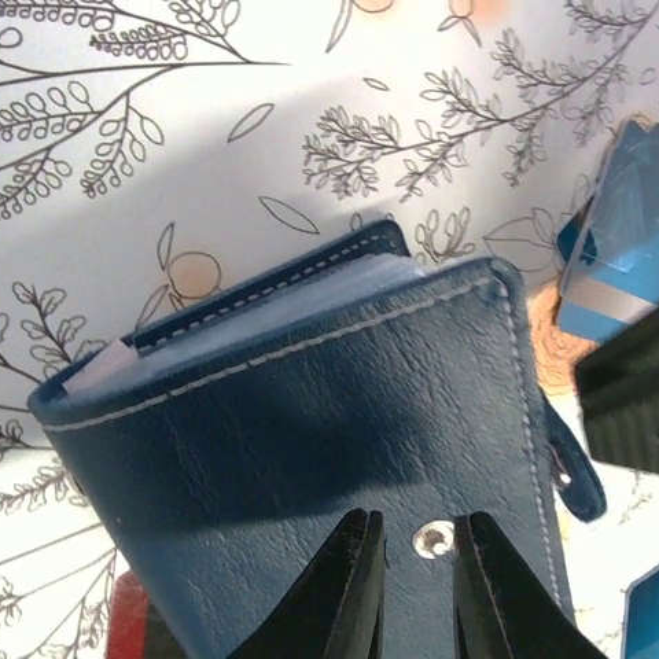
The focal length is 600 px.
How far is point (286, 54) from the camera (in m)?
0.109
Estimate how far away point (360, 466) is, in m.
0.099
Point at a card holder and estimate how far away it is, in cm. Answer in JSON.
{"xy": [306, 412], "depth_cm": 9.4}
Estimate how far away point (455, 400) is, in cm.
9.9
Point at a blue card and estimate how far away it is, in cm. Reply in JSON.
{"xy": [643, 247], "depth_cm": 18.0}
